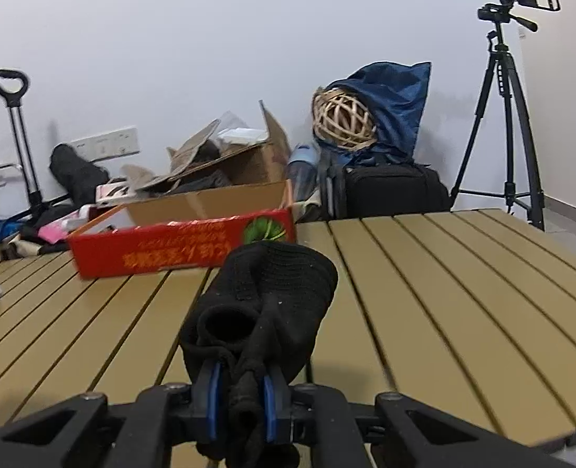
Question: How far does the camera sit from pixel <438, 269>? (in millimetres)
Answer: 458 millimetres

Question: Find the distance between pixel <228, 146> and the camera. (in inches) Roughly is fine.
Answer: 37 inches

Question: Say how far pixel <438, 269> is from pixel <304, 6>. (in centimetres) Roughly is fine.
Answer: 107 centimetres

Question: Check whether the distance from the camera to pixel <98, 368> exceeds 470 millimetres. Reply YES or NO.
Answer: NO

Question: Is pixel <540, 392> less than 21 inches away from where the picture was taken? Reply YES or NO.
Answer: YES

